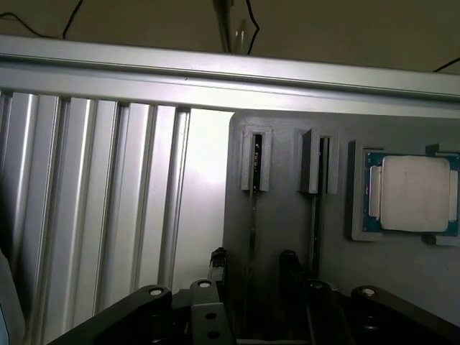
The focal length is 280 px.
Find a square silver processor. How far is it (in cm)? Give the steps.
Pixel: (415, 182)
Endpoints: (416, 156), (416, 231)
Size in pixels = 231 - 156 = 75 px
Real size ≈ 4.2 cm
Distance = focal length × real size / size in pixels = 280 × 4.2 / 75 = 15.7 cm
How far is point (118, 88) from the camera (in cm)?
18.3
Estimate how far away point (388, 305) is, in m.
0.088
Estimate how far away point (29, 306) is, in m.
0.179
